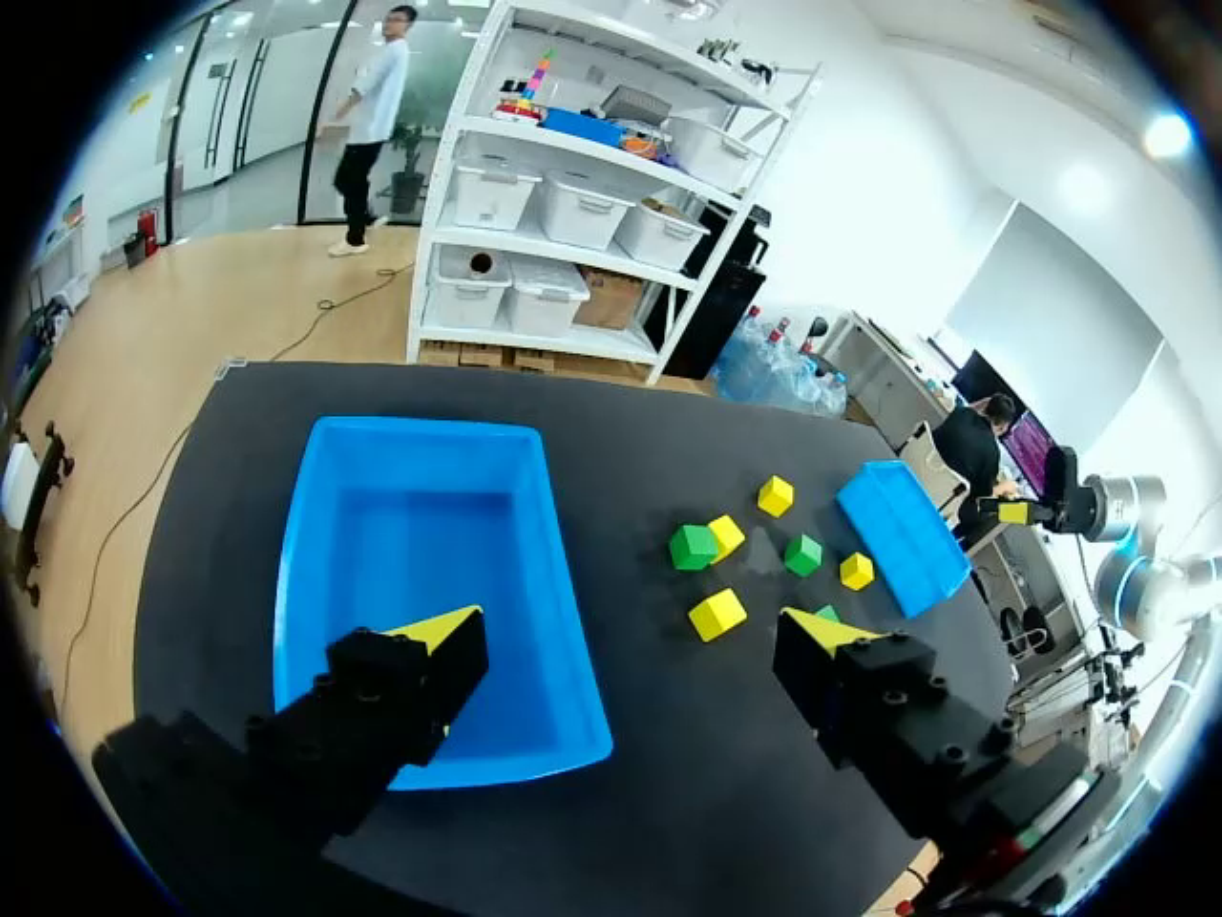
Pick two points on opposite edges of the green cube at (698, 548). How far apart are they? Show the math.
Actual size ≈ 4.2 cm
Endpoints: (669, 548), (716, 548)
Size in pixels = 716 - 669 = 47 px
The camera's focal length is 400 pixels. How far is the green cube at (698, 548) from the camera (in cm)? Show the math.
Depth = focal length · actual size / size in pixels = 400 · 4.2 / 47 = 35.7 cm
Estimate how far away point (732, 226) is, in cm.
136.4
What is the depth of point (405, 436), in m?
0.25
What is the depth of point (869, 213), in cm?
180.2
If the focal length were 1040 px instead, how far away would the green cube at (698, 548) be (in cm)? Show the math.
Depth = focal length · actual size / size in pixels = 1040 · 4.2 / 47 = 92.9 cm
